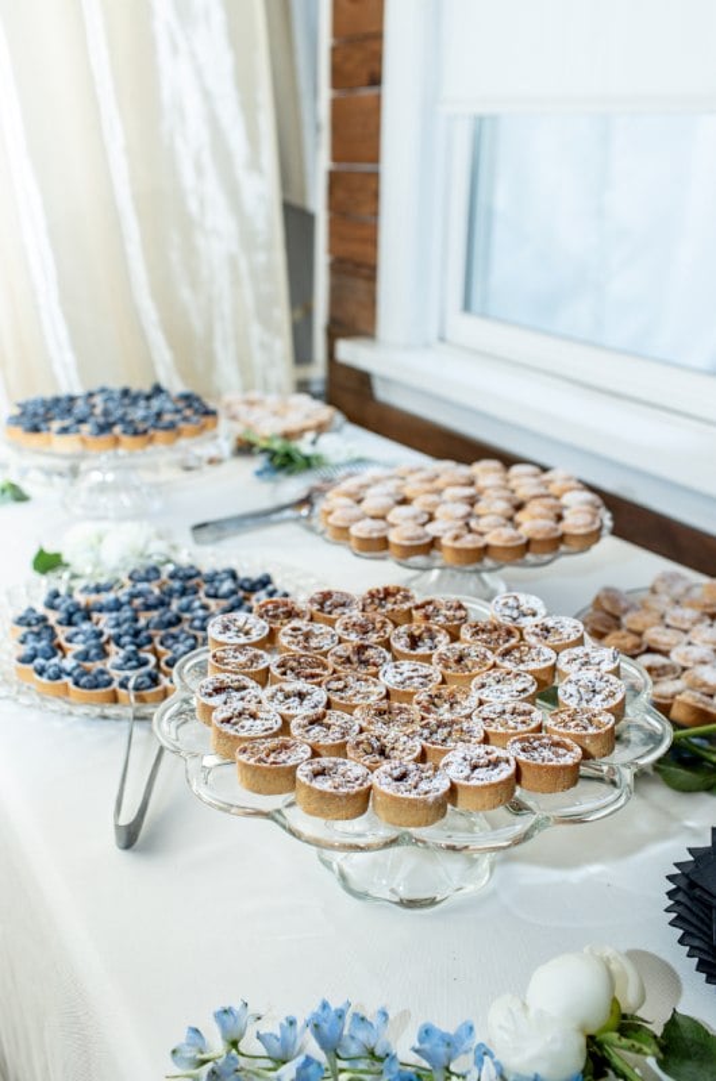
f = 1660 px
the silver serving tongs @ (138, 819) measured width - 2cm
the mini tart @ (410, 793)_width - 4cm
camera depth of the mini tart @ (410, 793) - 95cm
the tray of tarts @ (410, 731) real-world length - 32cm
